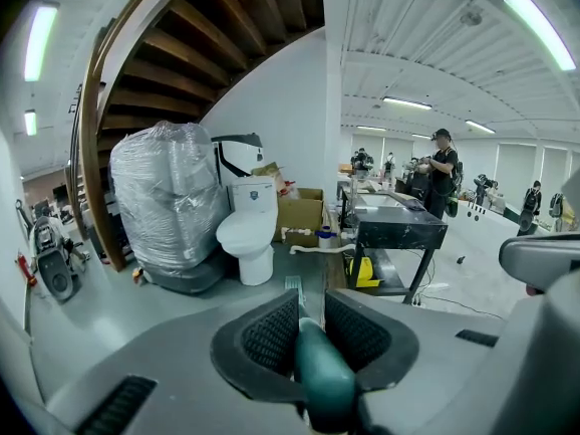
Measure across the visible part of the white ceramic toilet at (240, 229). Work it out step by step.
Physical size ≈ 38.0 cm
Endpoints: (218, 227), (273, 232)
Size in the image = sqrt((273 - 218)^2 + (232 - 227)^2) = 55 px
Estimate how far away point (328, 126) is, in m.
1.911
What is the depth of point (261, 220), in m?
1.061
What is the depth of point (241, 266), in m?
1.048
